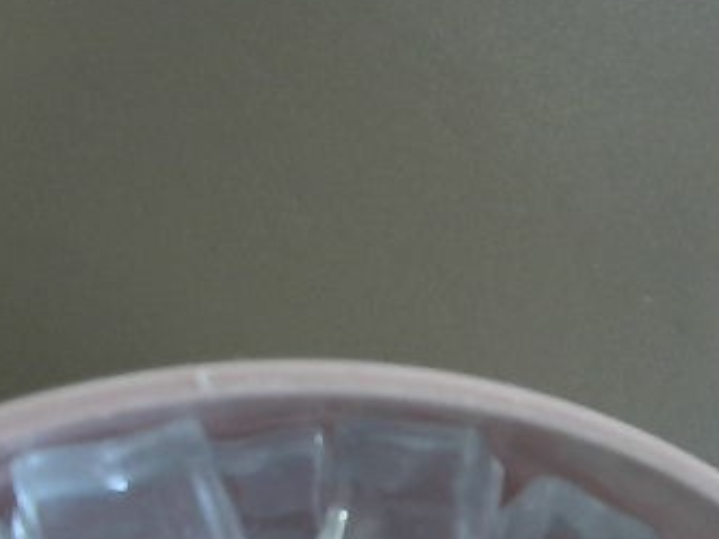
point <256, 431> depth from viewpoint ... 0.135 m.
point <648, 451> distance to camera ... 0.208 m.
point <11, 11> ↔ point <648, 451> distance ... 0.156 m.
lens-to-point <505, 96> distance ... 0.213 m.
measured depth of point <289, 319> ... 0.206 m.
camera-to-point <11, 11> distance ... 0.202 m.
point <553, 351> camera distance ... 0.213 m.
point <289, 319> / point <505, 96> distance ... 0.066 m.
